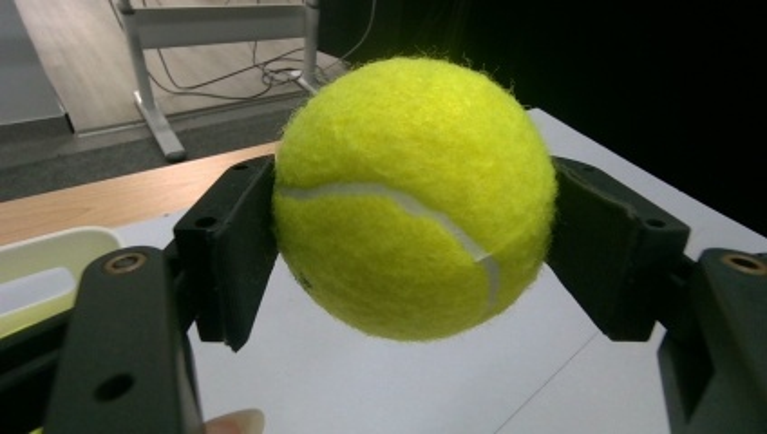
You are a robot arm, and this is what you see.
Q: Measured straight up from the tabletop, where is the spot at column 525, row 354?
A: It's 0.0cm up.
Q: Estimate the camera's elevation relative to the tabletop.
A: It's 26.1cm up.
